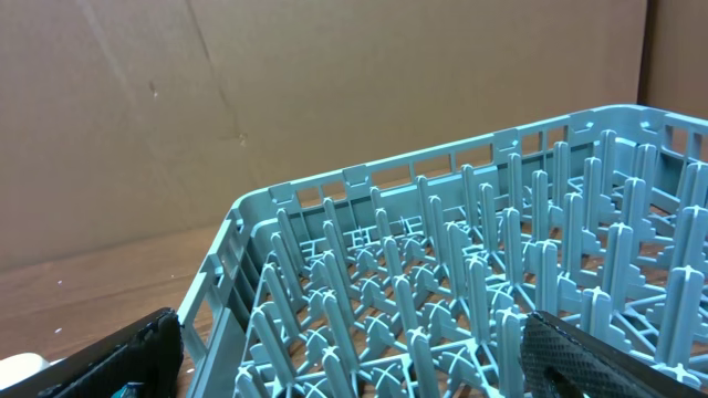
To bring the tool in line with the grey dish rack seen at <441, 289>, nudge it right.
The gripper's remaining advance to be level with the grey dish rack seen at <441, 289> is 20 centimetres.
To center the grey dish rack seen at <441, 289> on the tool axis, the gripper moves 9 centimetres right and 15 centimetres down.
